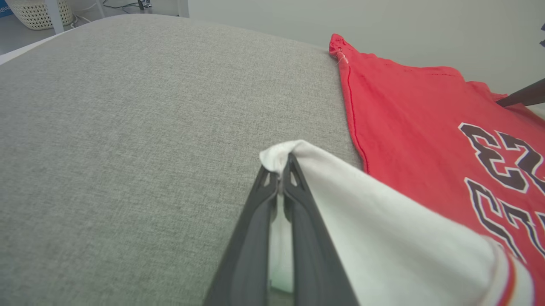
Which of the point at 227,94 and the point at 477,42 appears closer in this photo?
the point at 227,94

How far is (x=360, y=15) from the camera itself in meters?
0.476

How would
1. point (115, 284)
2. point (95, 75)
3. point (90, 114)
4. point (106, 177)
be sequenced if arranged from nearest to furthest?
1. point (115, 284)
2. point (106, 177)
3. point (90, 114)
4. point (95, 75)

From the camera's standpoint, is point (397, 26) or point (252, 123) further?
point (397, 26)

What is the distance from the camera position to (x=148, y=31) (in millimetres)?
261

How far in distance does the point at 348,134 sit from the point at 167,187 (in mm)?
143

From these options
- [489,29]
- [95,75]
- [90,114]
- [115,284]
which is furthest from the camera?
[489,29]

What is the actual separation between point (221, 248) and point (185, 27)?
11.62 inches

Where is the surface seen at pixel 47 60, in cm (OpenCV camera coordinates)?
(-23.2, -8.7, 20.0)

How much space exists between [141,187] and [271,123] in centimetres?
10.2

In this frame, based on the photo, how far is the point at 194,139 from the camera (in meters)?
0.151

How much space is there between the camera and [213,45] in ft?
0.828

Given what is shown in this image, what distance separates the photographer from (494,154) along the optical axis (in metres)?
0.192

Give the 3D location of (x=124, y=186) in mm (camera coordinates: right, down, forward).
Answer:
(-89, 25, 123)

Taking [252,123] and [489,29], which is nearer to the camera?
[252,123]

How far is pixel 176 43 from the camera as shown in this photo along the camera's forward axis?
0.802 ft

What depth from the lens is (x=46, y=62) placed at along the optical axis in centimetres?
19.8

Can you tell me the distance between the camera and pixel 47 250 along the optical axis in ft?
0.320

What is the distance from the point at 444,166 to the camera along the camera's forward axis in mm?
169

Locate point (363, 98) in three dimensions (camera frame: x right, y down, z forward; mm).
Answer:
(95, -49, 216)

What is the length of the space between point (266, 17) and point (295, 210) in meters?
0.567

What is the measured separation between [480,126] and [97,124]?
0.369 metres

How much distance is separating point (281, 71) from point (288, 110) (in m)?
0.067
